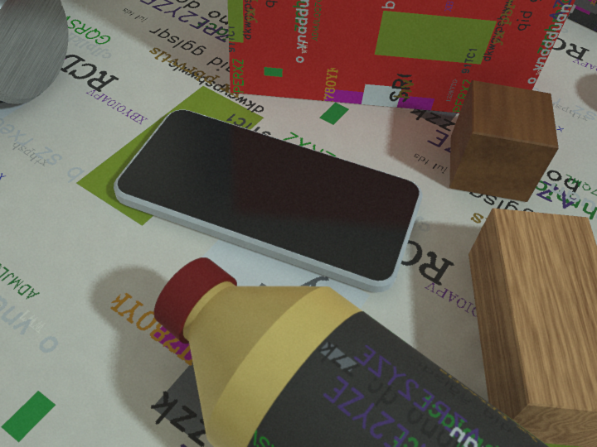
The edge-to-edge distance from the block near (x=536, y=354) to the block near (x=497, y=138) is 4 centimeters.
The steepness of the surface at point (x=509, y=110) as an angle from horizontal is 0°.
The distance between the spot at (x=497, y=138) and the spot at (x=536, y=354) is 11 centimeters.
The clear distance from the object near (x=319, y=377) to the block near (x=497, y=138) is 11 centimeters.
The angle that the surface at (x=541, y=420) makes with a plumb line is 0°.
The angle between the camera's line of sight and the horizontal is 52°.
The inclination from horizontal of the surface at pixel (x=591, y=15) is 90°.
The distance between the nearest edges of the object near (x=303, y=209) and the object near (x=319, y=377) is 4 centimeters.
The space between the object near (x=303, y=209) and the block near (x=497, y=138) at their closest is 2 centimeters.
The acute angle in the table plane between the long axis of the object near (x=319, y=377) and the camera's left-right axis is 40°.
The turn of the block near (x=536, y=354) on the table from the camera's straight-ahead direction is 1°.
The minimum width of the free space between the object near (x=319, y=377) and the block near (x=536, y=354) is 1 centimeter.
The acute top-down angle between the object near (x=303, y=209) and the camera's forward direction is 74°.
